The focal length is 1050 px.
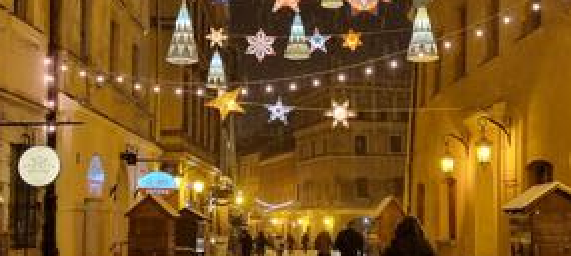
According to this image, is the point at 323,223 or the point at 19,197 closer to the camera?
the point at 19,197

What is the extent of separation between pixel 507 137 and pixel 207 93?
27804 mm

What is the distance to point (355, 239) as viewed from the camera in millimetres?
25961

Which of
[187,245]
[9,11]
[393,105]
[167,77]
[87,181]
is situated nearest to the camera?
[9,11]

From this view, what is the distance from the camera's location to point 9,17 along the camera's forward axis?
17593 mm

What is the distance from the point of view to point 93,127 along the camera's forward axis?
22836mm

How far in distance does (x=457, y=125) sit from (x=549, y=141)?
25.6 ft

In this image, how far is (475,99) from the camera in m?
24.8

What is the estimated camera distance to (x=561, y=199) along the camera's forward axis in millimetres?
14376

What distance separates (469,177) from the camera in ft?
81.9

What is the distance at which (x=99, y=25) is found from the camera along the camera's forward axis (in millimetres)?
24277

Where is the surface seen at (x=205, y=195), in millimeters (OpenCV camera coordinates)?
(-3468, 2910, 45792)

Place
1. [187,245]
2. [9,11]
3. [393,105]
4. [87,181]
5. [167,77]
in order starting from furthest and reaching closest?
[393,105], [167,77], [187,245], [87,181], [9,11]

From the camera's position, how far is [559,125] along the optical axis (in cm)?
1829

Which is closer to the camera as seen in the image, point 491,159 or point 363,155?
point 491,159

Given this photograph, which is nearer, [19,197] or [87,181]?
[19,197]

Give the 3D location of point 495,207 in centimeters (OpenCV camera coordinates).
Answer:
(452, 170, 2242)

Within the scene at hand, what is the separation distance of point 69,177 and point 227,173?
43.0 metres

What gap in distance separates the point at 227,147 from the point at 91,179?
42.0 m

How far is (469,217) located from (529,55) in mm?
6157

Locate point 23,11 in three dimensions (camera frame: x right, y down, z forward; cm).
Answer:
(-472, -211, 1901)

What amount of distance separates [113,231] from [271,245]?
97.4 ft

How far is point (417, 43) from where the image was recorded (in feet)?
72.3
